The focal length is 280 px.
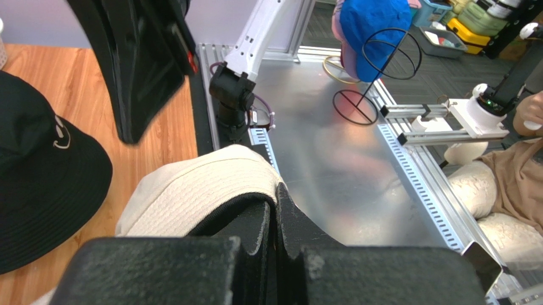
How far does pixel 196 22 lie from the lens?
0.77 m

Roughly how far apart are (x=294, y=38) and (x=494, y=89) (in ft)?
2.11

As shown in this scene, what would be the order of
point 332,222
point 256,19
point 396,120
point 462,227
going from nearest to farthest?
point 256,19 < point 332,222 < point 462,227 < point 396,120

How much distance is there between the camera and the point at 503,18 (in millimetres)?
3153

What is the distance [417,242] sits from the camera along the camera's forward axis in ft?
1.97

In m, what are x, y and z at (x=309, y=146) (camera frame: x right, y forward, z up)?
(0.083, 0.682, 0.021)

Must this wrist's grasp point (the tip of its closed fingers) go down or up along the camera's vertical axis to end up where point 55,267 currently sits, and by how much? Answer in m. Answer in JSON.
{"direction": "down", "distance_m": 0.150}

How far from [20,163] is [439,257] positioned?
38.0 centimetres

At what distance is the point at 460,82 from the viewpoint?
284.5 cm

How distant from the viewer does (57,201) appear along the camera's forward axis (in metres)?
0.34

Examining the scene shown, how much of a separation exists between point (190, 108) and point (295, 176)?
30.3cm

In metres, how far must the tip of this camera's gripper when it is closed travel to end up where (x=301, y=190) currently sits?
0.46

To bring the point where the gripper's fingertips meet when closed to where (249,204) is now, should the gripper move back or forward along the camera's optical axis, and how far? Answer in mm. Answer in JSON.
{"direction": "back", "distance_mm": 36}

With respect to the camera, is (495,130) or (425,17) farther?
(425,17)

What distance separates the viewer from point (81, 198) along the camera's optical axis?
0.37m

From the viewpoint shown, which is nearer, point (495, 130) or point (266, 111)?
point (266, 111)

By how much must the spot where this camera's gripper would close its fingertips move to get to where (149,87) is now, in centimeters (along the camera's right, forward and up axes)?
(-10.5, 8.0, 7.6)

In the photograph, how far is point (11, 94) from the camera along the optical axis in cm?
29.8

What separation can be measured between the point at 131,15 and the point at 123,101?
0.06 metres

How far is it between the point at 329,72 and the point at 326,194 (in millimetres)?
453

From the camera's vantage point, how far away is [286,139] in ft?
2.23

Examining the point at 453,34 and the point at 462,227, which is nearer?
the point at 462,227

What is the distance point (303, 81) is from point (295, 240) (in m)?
0.80

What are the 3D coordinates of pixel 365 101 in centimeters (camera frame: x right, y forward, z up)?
(27.9, 84.9, 16.6)

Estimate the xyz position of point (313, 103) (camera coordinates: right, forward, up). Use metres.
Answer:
(0.109, 0.785, 0.149)

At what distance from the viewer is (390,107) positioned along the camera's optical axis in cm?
83.1

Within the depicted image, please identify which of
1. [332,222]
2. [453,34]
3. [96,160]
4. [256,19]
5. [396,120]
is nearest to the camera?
[96,160]
